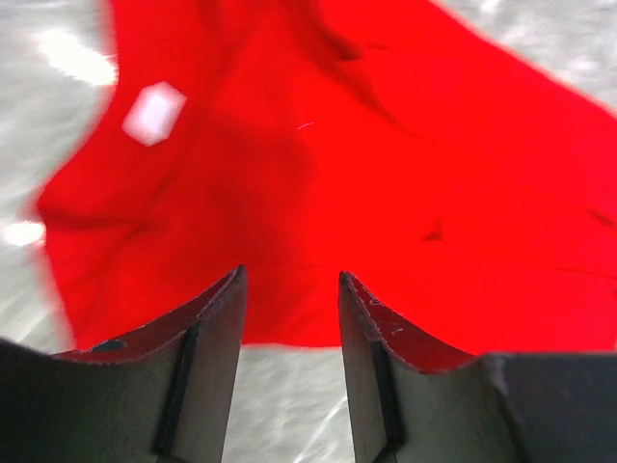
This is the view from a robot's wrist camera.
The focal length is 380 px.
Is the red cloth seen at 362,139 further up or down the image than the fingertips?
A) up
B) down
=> A
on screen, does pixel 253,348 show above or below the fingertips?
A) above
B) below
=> B
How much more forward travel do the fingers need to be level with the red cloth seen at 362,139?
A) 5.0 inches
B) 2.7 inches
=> A
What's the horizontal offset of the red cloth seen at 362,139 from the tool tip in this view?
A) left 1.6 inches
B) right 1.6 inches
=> B
